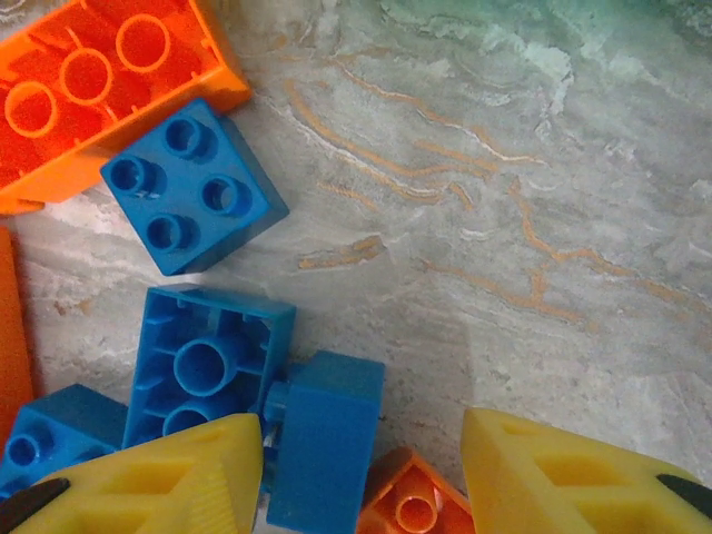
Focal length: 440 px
- measured depth of the red-orange brick at (406, 507) (meters): 0.11
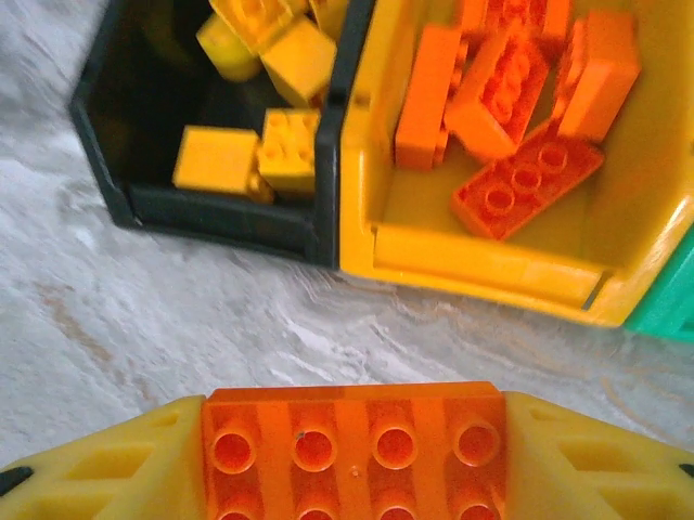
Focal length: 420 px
- measured depth of the red-orange brick at (352, 450) (meters): 0.08
